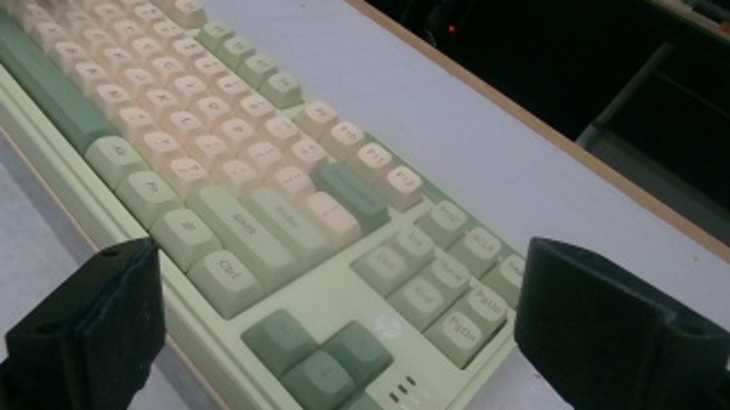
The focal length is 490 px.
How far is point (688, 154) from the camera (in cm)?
135.8
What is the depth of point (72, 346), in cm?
6.5
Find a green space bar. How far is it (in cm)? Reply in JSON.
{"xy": [72, 112], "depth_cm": 19.9}
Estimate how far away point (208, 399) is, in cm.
16.3
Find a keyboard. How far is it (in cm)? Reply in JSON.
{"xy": [343, 277], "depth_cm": 18.8}
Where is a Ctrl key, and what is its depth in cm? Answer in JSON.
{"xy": [225, 281], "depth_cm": 16.3}
